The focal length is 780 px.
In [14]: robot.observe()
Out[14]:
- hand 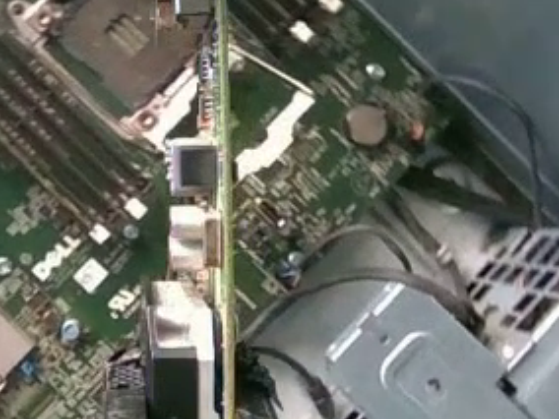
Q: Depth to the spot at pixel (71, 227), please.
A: approx. 362 mm
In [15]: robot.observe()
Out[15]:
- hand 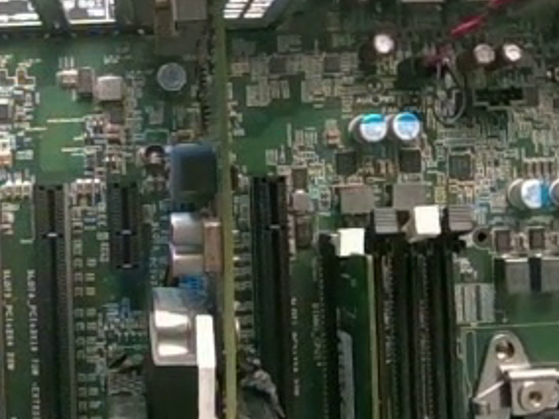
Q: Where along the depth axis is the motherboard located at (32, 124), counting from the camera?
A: approx. 214 mm
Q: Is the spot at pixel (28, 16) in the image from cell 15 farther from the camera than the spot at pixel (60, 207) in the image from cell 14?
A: no
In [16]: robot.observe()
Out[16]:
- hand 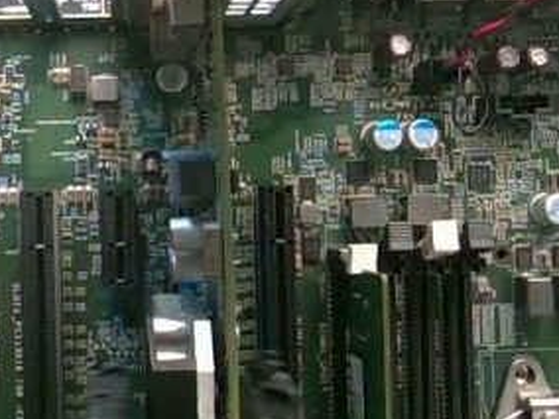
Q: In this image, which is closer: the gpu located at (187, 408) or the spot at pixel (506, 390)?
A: the gpu located at (187, 408)
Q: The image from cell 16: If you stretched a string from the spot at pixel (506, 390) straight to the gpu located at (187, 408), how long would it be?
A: approx. 115 mm
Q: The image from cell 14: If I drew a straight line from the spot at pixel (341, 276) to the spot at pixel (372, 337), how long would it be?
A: approx. 84 mm
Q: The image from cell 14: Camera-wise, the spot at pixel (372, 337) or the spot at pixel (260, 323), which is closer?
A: the spot at pixel (372, 337)
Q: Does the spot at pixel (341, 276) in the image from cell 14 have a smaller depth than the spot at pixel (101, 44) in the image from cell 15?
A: no
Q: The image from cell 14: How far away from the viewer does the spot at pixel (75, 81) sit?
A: approx. 360 mm
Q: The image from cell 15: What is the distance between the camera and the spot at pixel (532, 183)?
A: approx. 238 mm
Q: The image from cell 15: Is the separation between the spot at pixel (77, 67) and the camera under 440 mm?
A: yes
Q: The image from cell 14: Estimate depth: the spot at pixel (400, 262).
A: approx. 408 mm
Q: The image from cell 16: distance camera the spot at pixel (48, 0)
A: approx. 175 mm
